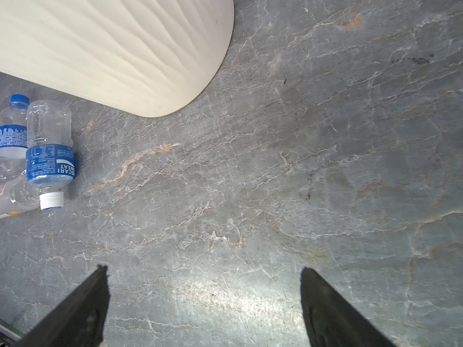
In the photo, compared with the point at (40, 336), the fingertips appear higher.
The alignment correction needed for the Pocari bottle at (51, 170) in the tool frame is 225 millimeters to the left and 83 millimeters down.
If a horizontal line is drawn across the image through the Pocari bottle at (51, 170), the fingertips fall below it.
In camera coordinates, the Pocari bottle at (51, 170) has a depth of 333 millimeters.
